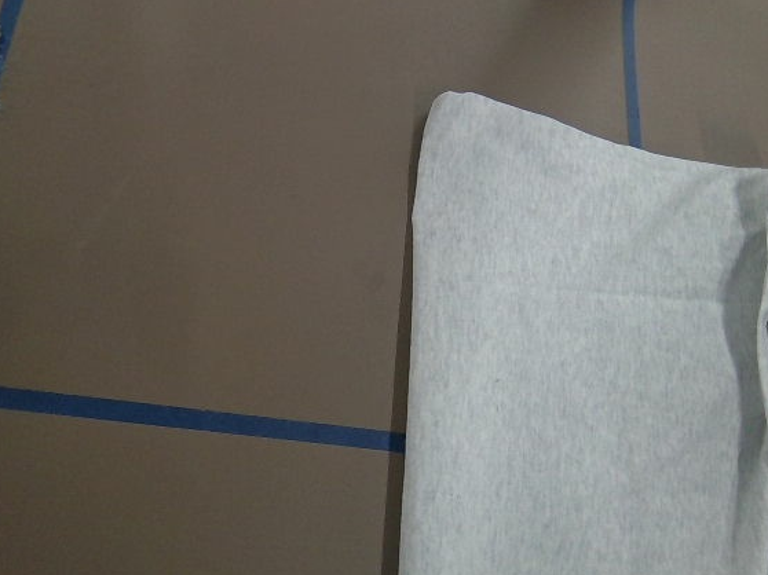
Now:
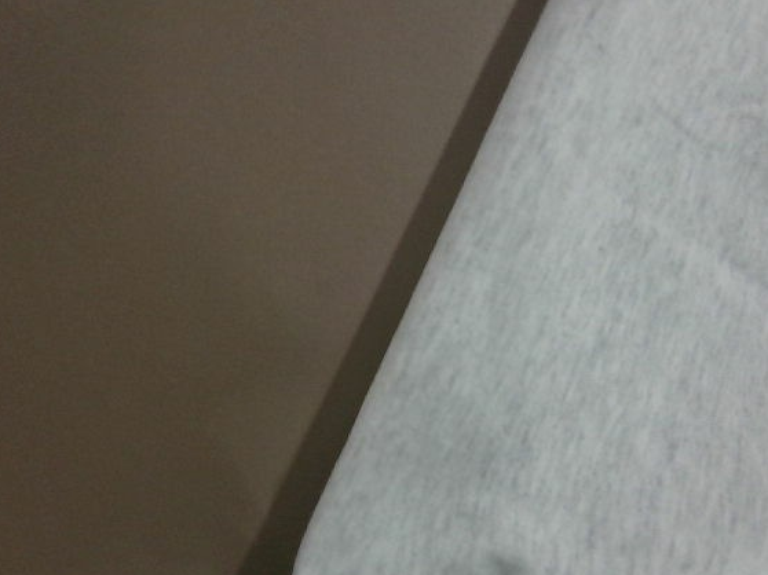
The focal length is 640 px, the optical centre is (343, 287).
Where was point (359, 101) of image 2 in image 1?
out of view
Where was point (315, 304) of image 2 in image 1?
out of view
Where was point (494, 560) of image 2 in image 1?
out of view
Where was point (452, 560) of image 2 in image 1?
out of view
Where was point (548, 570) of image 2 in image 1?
out of view
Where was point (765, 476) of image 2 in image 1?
out of view
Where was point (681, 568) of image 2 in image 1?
out of view
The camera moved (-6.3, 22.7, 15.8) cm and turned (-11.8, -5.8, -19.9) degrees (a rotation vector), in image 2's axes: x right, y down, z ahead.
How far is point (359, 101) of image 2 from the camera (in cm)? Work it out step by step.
In image 1: out of view, so can't triangulate
Estimated depth ≈ 15.8 cm
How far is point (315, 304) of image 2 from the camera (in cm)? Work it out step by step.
In image 1: out of view, so can't triangulate
Estimated depth ≈ 15.5 cm
